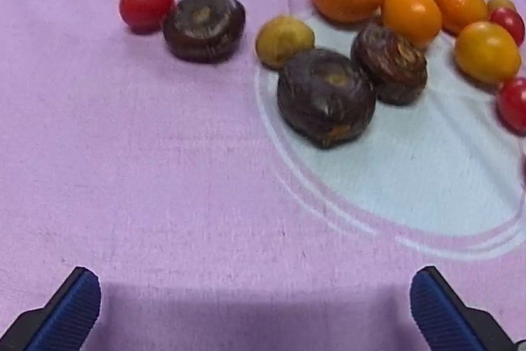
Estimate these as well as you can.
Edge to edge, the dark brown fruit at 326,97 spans 0.043 m.
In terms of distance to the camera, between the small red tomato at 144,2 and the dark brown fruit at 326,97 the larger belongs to the small red tomato.
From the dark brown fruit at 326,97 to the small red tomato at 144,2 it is 0.109 m.
